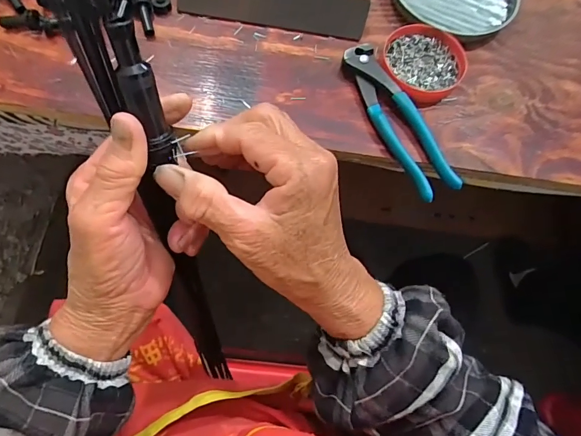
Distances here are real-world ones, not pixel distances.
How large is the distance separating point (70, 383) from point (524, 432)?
26.5cm

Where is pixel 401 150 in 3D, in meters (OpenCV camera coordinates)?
(0.098, -0.060, 0.355)

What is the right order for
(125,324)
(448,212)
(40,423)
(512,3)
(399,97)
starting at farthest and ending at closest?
(448,212)
(512,3)
(399,97)
(125,324)
(40,423)

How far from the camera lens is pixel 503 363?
4.170ft

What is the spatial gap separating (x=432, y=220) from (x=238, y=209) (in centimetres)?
124.6

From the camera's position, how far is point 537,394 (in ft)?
3.667

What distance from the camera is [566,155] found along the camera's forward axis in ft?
1.282

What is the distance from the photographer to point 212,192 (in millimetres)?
202

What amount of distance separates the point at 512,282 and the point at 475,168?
944mm

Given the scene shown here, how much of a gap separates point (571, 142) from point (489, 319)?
1.017 meters

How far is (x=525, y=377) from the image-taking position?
1.175m

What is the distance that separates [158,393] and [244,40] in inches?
13.83

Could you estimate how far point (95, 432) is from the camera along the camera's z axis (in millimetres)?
235

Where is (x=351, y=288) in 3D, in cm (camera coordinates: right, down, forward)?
(3.5, 4.1, 23.0)

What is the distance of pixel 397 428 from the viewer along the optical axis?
0.249 metres

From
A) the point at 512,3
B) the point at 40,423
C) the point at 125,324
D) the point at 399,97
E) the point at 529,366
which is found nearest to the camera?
the point at 40,423

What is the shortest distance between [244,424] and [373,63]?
0.340 m

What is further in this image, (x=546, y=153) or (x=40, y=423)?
(x=546, y=153)

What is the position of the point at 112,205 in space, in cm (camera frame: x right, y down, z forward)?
(-9.3, -0.6, 19.9)

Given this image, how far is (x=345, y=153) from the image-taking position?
0.370 m

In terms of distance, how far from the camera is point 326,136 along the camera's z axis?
36.9 centimetres

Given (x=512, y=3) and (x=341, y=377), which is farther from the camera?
(x=512, y=3)

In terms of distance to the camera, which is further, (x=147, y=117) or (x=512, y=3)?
(x=512, y=3)
